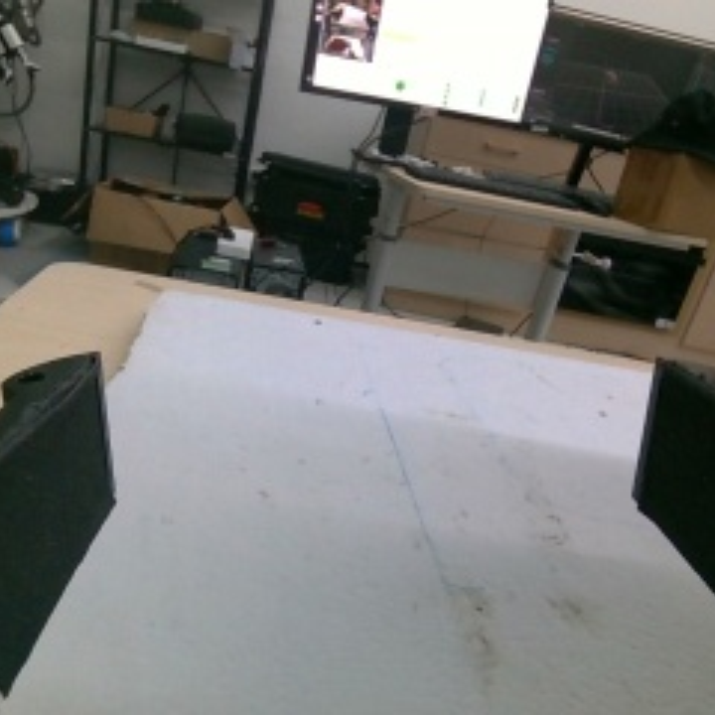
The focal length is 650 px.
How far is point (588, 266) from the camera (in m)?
2.700
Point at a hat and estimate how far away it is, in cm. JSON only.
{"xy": [698, 126], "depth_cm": 156.1}
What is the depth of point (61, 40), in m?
3.102
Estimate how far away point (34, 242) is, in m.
2.973
